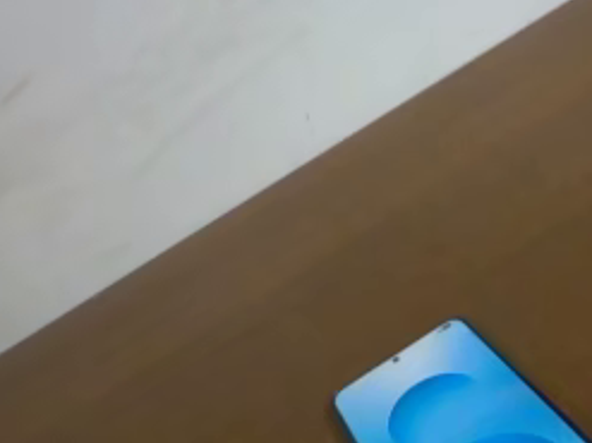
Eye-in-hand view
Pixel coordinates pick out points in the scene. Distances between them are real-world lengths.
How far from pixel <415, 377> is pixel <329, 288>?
12.6 centimetres.
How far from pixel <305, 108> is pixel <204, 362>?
24.6 centimetres.
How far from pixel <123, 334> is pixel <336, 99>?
25.2 centimetres.
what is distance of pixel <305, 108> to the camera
63.2 centimetres.
